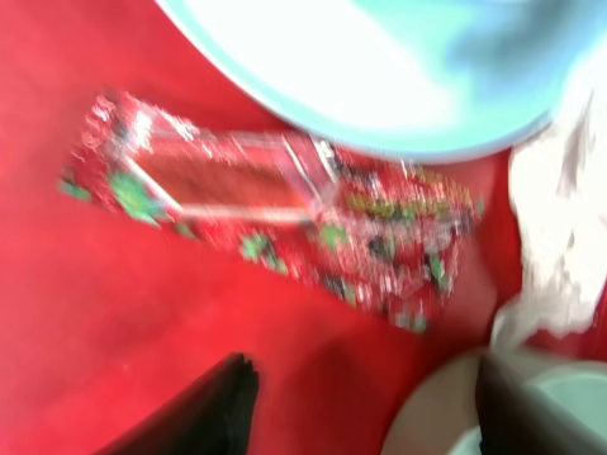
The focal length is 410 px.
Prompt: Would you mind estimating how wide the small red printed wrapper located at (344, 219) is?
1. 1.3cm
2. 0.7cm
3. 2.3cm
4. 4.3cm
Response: 4

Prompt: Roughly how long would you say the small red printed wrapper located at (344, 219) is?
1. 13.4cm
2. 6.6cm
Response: 1

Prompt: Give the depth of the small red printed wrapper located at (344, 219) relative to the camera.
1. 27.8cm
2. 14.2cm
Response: 2

